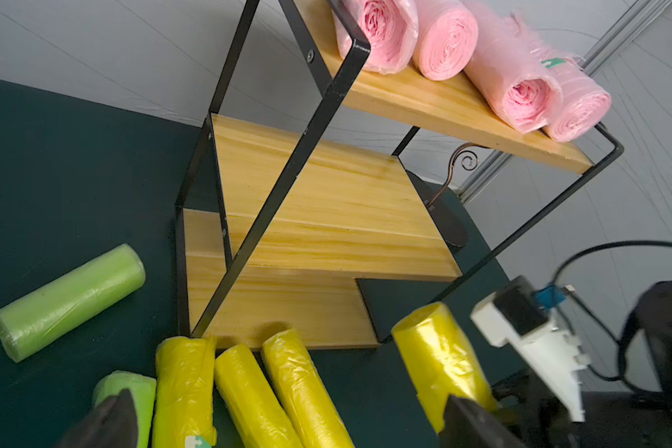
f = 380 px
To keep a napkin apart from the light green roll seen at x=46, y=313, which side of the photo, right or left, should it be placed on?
right

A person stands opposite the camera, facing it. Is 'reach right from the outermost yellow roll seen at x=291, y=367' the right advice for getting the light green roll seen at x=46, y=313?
yes

